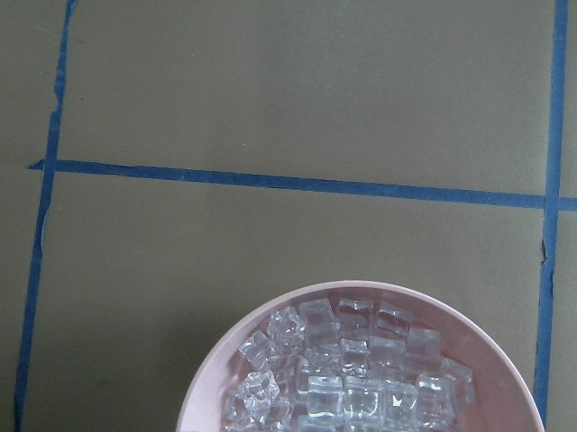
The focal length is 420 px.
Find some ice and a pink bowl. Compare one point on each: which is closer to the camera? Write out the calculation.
Ice: at (353, 350), depth ≈ 27.4 cm
Pink bowl: at (503, 407), depth ≈ 24.5 cm
Compare the depths: 24.5 < 27.4
Closer to the camera: pink bowl
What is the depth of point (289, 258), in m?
0.331
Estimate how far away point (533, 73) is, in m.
0.326
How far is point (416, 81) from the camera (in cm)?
33.2
